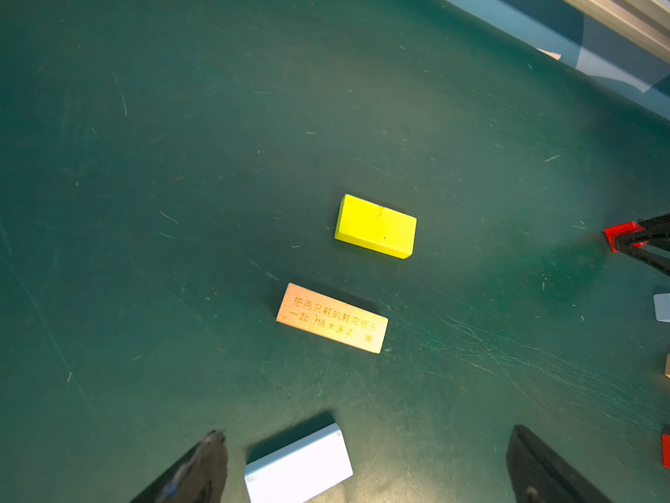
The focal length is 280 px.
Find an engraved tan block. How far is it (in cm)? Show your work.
Pixel: (331, 317)
Opposite edges: (281, 301), (384, 335)
Size in the image = √((384 − 281)² + (335 − 301)²) = 108 px
Real size ≈ 7.3 cm
Depth = focal length × real size ÷ size in the image = 280 × 7.3 ÷ 108 = 18.9 cm
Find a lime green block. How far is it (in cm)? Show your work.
Pixel: (376, 226)
Opposite edges: (338, 215), (414, 239)
Size in the image = √((414 − 338)² + (239 − 215)²) = 80 px
Real size ≈ 5.9 cm
Depth = focal length × real size ÷ size in the image = 280 × 5.9 ÷ 80 = 20.6 cm
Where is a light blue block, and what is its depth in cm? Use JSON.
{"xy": [299, 468], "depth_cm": 16.7}
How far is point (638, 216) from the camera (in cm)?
32.9
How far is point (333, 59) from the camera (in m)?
0.241
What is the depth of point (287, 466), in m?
0.165
